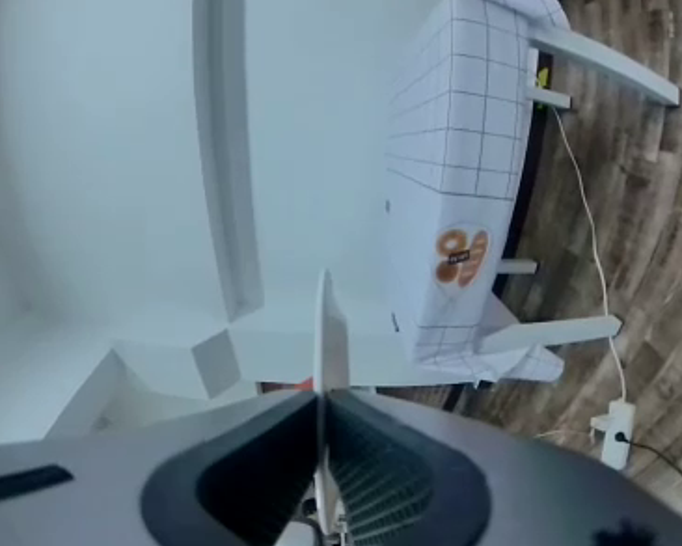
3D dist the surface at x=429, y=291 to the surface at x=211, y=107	95 cm.
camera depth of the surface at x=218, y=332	117 cm.
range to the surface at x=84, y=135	73 cm.
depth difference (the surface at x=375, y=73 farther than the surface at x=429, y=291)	27 cm.
